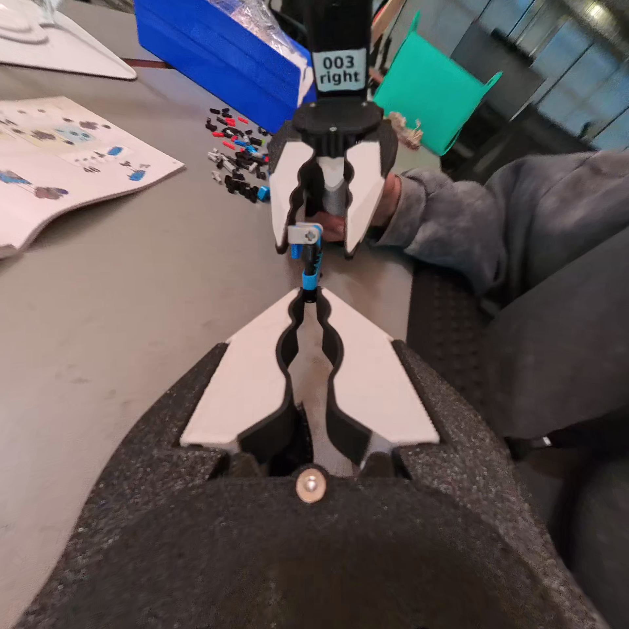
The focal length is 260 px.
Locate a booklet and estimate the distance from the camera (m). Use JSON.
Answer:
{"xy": [68, 163], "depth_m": 0.209}

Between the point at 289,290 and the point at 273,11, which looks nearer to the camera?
the point at 289,290

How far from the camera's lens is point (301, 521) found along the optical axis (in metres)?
0.047

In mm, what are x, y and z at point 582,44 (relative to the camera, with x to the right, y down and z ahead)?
(4480, -4507, 4403)

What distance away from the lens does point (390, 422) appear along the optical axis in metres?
0.068

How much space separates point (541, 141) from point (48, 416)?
1636 mm

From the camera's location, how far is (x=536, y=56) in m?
4.632

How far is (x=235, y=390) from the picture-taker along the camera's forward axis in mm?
76

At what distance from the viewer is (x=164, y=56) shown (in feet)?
1.408

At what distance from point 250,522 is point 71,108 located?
0.395 meters

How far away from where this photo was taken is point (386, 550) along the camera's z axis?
0.043m

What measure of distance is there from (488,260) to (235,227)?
12.79 inches

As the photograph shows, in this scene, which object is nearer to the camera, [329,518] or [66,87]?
[329,518]

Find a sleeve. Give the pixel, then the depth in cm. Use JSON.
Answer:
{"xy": [483, 218], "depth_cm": 33.8}

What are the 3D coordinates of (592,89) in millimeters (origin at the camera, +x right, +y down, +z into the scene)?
(4913, -3964, 4659)

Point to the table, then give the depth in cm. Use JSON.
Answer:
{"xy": [142, 306], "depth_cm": 17.7}

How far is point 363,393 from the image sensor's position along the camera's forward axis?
7.5cm

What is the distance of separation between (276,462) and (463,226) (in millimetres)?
337

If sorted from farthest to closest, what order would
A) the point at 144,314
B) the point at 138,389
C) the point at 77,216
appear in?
1. the point at 77,216
2. the point at 144,314
3. the point at 138,389

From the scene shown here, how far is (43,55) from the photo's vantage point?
0.288m
